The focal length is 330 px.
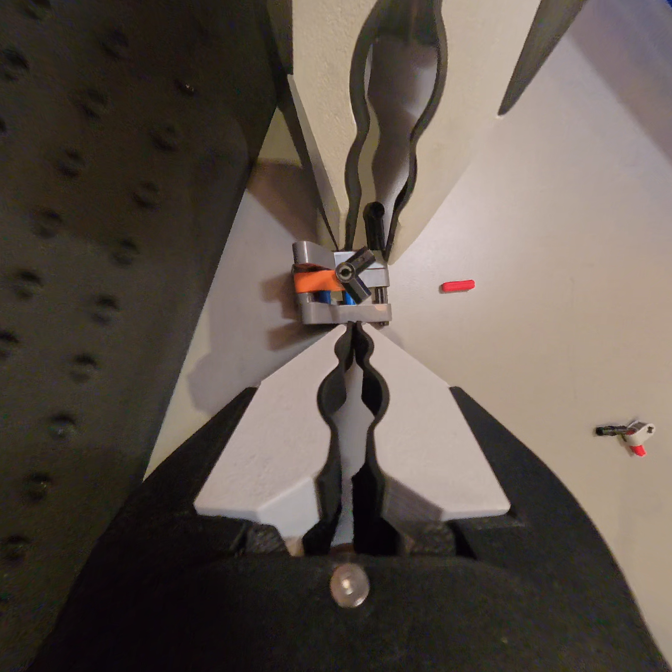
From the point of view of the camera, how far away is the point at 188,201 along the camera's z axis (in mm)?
129

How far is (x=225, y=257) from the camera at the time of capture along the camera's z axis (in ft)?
0.486

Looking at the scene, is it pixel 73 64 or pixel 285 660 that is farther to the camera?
pixel 73 64

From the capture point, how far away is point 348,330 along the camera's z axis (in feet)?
0.402

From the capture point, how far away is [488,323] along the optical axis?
16.8 cm

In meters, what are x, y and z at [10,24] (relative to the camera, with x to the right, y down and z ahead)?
(-0.104, -0.099, 0.119)

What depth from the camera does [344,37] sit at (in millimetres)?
100

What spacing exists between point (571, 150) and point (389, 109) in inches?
3.99

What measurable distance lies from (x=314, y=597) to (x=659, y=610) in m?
0.275

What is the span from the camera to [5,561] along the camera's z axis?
11.5 centimetres

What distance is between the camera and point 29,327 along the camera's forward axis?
0.119 metres

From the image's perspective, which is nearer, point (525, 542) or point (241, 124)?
point (525, 542)

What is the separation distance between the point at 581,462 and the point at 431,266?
0.456ft

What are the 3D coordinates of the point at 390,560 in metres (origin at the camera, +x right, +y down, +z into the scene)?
(0.009, 0.035, 0.050)

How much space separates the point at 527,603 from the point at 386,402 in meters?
0.051

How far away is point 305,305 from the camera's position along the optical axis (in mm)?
130

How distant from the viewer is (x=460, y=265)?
0.543 ft

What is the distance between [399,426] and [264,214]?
0.113 m

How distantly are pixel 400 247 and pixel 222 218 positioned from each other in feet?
0.236

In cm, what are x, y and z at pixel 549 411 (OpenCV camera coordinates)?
(11.7, 4.1, 17.3)
